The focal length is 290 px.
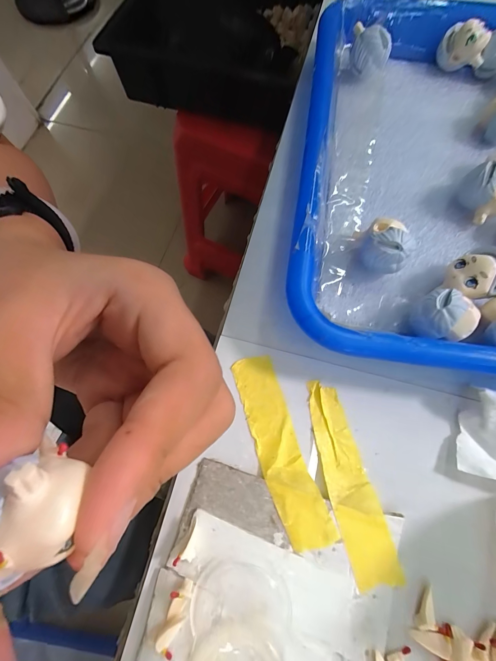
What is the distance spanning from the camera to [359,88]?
194mm

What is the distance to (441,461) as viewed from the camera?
0.133 metres

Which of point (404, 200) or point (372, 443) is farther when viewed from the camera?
point (404, 200)

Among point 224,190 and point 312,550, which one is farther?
point 224,190

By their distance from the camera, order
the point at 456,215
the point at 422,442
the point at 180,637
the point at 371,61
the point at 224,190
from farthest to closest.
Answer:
the point at 224,190 → the point at 371,61 → the point at 456,215 → the point at 422,442 → the point at 180,637

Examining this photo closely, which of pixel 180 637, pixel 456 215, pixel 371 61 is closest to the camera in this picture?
pixel 180 637

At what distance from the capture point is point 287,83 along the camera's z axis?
427 millimetres

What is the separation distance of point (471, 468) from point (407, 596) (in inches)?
2.30

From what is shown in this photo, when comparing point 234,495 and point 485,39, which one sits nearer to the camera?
point 234,495

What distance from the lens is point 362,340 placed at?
12.2 cm

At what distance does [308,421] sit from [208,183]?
638 millimetres

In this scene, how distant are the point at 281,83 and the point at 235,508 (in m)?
0.562

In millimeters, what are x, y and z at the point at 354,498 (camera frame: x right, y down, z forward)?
(46, 73, 126)

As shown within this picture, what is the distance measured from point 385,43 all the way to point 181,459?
0.257 m

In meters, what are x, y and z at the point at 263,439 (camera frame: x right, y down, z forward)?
(0.007, 0.051, 0.135)

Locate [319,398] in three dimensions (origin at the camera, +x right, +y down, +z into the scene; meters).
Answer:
(0.035, 0.033, 0.140)

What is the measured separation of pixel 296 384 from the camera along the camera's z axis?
14.3 cm

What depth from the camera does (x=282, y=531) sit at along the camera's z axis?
12.1 centimetres

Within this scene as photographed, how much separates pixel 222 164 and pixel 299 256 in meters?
0.546

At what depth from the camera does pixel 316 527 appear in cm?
12.1

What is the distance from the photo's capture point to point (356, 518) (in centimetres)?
12.2

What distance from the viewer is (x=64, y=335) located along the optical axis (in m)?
0.087

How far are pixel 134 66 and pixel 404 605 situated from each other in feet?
2.390
